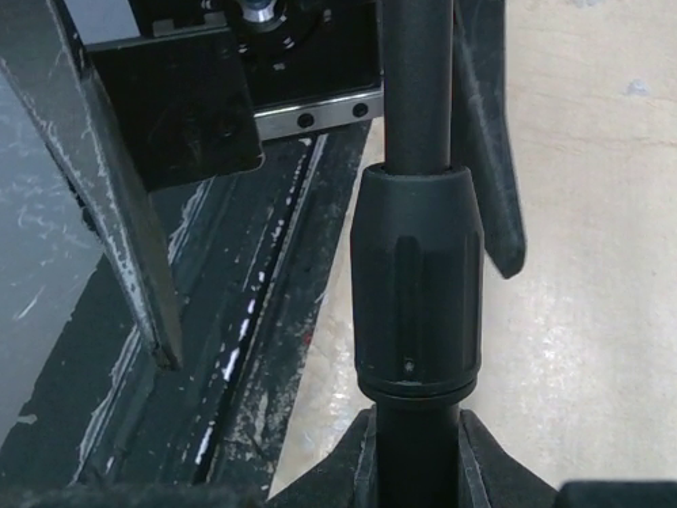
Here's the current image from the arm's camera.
sensor-to-spot at pixel (281,322) distance = 35.7 cm.
the spot at pixel (215,470) vs the spot at pixel (227,120) depth delta = 11.8 cm.
the spot at pixel (631,117) → the spot at pixel (383,359) length = 34.1 cm.
camera range to the spot at pixel (631,117) = 36.9 cm.
